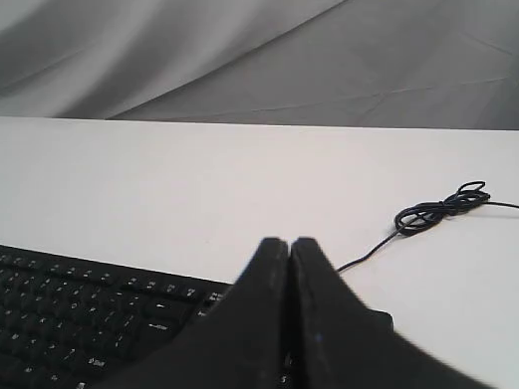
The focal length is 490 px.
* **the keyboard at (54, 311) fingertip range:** 33.2 cm.
